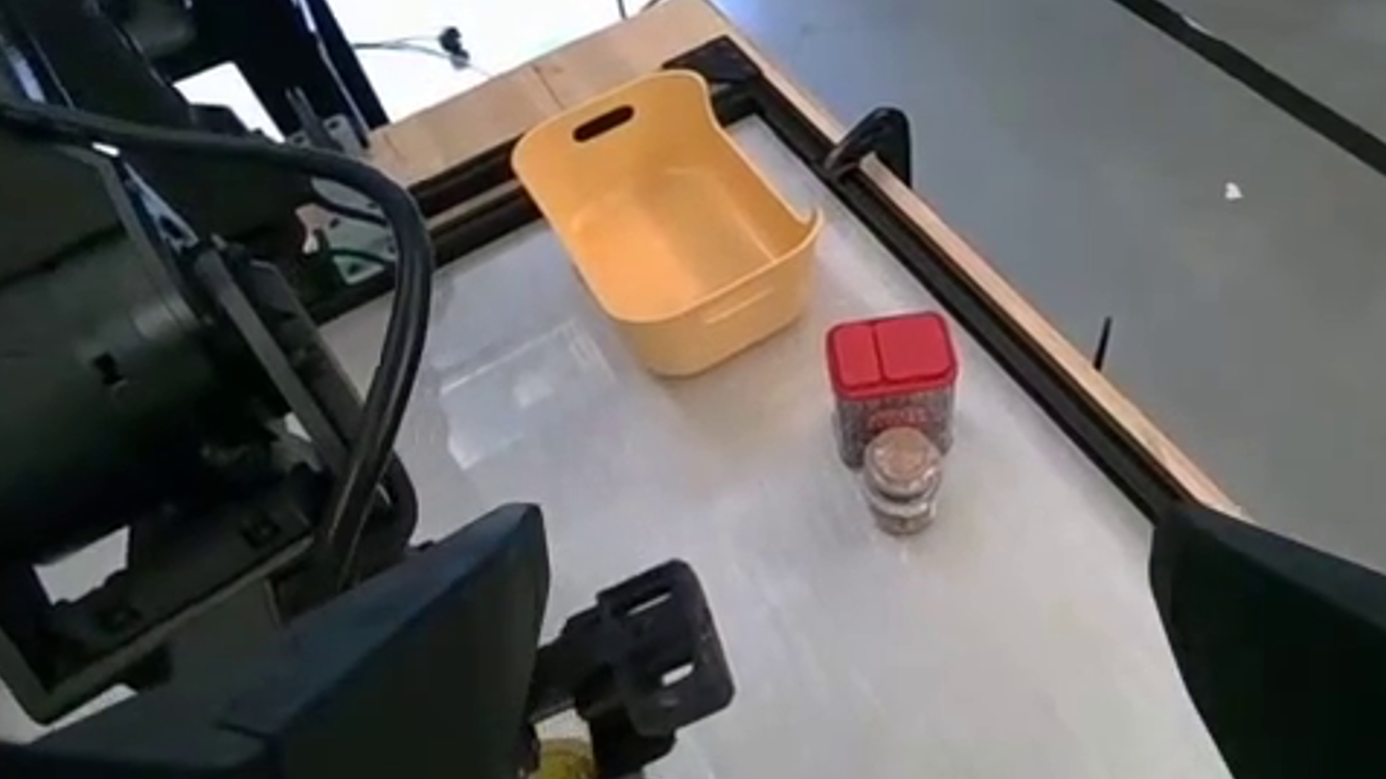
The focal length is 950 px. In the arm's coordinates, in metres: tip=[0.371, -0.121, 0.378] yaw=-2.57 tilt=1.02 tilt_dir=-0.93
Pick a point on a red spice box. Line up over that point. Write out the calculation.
Red spice box: pixel (890, 358)
Where the gripper would land: below the picture
Gap right in the picture: about 0.020 m
Gap up in the picture: about 0.257 m
Picture right, in the arm's axes = (cos(yaw), sin(yaw)) = (cos(-2.57), sin(-2.57)) = (-0.841, -0.541)
Picture up, in the arm's axes = (-sin(yaw), cos(yaw)) = (0.541, -0.841)
Move = gap right * picture right + gap up * picture up = 0.020 * (-0.841, -0.541) + 0.257 * (0.541, -0.841) = (0.122, -0.227) m
Goal = tip + move = (0.371, -0.121) + (0.122, -0.227) = (0.493, -0.348) m
Distance to move = sqrt(0.122^2 + (-0.227)^2) = 0.258 m
Lined up before moving (within 0.02 m)? 0.258 >= 0.02, so no
